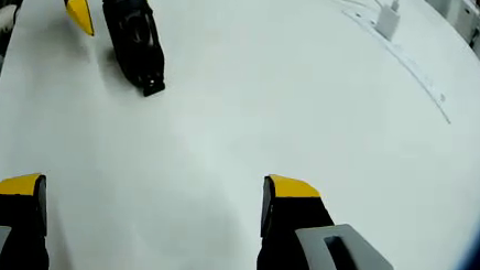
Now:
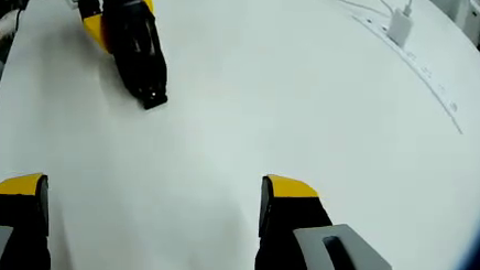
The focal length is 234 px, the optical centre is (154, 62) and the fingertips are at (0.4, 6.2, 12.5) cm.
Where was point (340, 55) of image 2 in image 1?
[329, 48]
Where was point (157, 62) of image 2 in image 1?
[156, 54]
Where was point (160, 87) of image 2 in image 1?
[158, 75]
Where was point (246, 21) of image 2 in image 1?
[238, 15]
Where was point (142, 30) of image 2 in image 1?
[142, 22]
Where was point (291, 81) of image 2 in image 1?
[281, 72]
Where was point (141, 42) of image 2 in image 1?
[141, 33]
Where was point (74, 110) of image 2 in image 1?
[74, 102]
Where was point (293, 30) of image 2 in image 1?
[283, 24]
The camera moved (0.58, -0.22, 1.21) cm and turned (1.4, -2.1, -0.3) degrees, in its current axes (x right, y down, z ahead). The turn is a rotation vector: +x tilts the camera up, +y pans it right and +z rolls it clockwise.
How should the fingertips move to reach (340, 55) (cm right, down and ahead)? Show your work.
In image 1: (329, 48)
Lens distortion: too large to triangulate
Estimated depth ≈ 23.0 cm
Right of the camera ≈ 24.0 cm
Down from the camera ≈ -0.8 cm
Offset = (right, down, depth) - fingertips = (24.0, -0.8, 23.0) - (0.4, 6.2, 12.5) = (23.6, -7.0, 10.5) cm
Between the fingers? no
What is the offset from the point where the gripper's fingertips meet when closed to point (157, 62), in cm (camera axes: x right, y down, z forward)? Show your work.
In image 1: (156, 54)
Lens distortion: small
With the camera's turn undone = (156, 54) rotated by (-1.4, 2.1, 0.3) degrees = (165, 60)
Shift in x = 165 - 157 = 8 px, too small to triangulate
Estimated depth ≈ 20.8 cm
Right of the camera = (x - centre x) * depth / focal length = (157 - 154) * 20.8 / 234 = 0.3 cm
Down from the camera = (y - centre y) * depth / focal length = (62 - 62) * 20.8 / 234 = 0.0 cm
Offset = (right, down, depth) - fingertips = (0.3, 0.0, 20.8) - (0.4, 6.2, 12.5) = (-0.1, -6.2, 8.3) cm
Between the fingers? no
